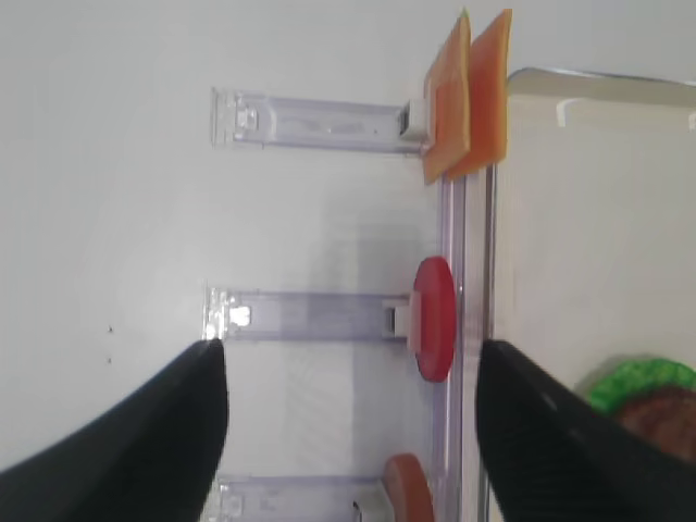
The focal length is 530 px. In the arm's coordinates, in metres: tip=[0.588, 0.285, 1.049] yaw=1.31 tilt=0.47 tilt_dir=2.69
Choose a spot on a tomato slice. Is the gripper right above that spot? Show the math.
Tomato slice: at (435, 315)
Going straight down, the gripper lands at: (312, 309)
Error right in the picture ≈ 0.071 m
Error up in the picture ≈ -0.002 m
Picture right, in the arm's axes = (cos(yaw), sin(yaw)) = (cos(1.31), sin(1.31)) = (0.258, 0.966)
Picture up, in the arm's axes = (-sin(yaw), cos(yaw)) = (-0.966, 0.258)
Move = error right × picture right + error up × picture up = 0.071 × (0.258, 0.966) + (-0.002) × (-0.966, 0.258) = (0.020, 0.068) m
Goal = tip + move = (0.588, 0.285) + (0.020, 0.068) = (0.608, 0.353) m
Length of the move = √(0.020² + 0.068²) = 0.071 m
Lined up (within 0.02 m)? 0.071 ≥ 0.02, so no
